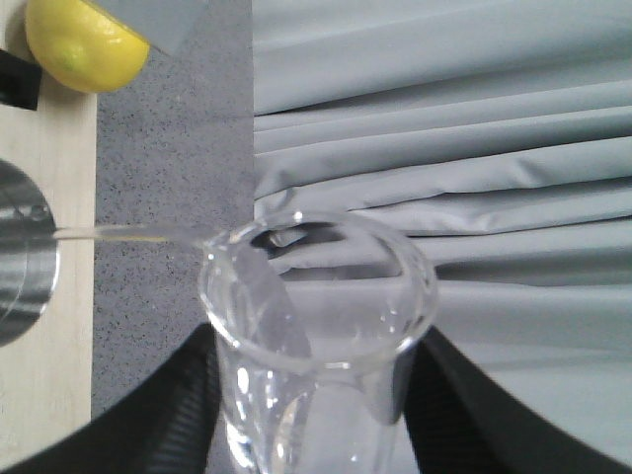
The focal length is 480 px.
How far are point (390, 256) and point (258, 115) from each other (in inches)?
23.24

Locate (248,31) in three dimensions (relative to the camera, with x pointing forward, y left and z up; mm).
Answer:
(680, 99, 273)

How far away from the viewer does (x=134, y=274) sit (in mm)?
405

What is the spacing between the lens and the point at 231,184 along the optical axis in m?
0.599

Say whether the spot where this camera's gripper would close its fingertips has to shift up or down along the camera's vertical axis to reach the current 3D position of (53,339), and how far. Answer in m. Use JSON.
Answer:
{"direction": "down", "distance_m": 0.036}

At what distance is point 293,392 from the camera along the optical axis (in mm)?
92

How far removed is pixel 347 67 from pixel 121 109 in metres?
0.341

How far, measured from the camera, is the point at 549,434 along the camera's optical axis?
0.236 ft

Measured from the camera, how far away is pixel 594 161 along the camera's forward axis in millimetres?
556

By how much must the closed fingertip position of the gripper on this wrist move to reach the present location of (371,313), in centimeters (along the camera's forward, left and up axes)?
(3.3, -1.6, 0.5)

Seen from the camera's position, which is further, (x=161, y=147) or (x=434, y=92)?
(x=434, y=92)

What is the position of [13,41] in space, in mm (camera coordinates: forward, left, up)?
(275, 173, 104)

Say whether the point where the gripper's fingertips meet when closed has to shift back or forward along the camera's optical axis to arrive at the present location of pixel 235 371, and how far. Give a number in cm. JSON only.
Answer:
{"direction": "back", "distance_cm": 2.1}

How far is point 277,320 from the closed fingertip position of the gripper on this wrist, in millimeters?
19

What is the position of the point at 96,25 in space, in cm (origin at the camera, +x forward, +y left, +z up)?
(26.1, 11.9, 10.8)

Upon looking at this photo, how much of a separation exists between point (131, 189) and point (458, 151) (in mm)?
388

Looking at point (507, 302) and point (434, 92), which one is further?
point (434, 92)

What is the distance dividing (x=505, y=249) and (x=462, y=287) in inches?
2.63

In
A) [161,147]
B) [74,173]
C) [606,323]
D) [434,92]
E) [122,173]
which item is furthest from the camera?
[434,92]

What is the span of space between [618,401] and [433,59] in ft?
1.538

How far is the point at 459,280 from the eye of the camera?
23.41 inches

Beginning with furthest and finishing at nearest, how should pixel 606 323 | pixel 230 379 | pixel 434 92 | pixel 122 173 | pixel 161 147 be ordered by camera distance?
pixel 434 92 → pixel 606 323 → pixel 161 147 → pixel 122 173 → pixel 230 379

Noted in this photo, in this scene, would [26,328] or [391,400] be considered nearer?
[391,400]

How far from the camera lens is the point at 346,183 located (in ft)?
2.091

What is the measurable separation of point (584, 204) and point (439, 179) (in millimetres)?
162

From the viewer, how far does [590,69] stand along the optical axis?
2.002 feet

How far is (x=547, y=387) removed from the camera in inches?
23.40
